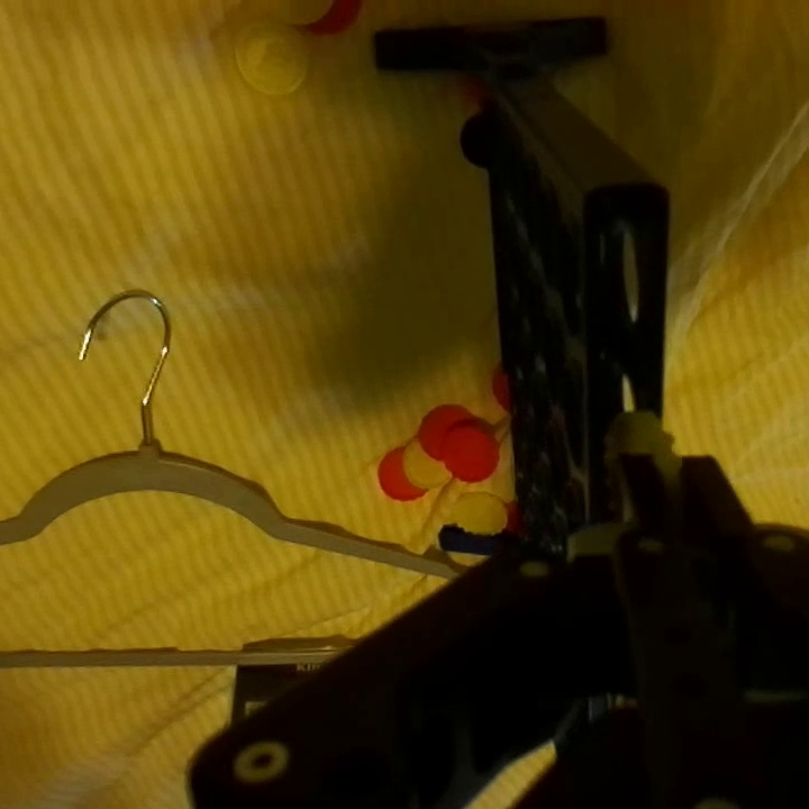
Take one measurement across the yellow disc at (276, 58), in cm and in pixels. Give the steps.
Actual size ≈ 2.8 cm
Opposite edges: (236, 58), (307, 58)
Apparent size = 307 − 236 = 71 px
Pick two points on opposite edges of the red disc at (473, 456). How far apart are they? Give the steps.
Actual size ≈ 3.2 cm
Opposite edges: (451, 431), (489, 474)
Apparent size = √((489 − 451)² + (474 − 431)²) = 57 px
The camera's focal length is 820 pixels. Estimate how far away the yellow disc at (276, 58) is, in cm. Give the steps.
Depth = focal length × actual size / apparent size = 820 × 2.8 / 71 = 32.3 cm
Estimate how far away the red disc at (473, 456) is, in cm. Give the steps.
Depth = focal length × actual size / apparent size = 820 × 3.2 / 57 = 46.0 cm
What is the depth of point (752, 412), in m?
0.450
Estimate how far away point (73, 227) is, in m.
0.352
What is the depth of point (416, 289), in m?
0.402
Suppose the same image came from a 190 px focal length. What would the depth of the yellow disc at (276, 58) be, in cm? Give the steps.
Depth = focal length × actual size / apparent size = 190 × 2.8 / 71 = 7.5 cm
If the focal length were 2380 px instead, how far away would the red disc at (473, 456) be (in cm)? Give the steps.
Depth = focal length × actual size / apparent size = 2380 × 3.2 / 57 = 133.6 cm
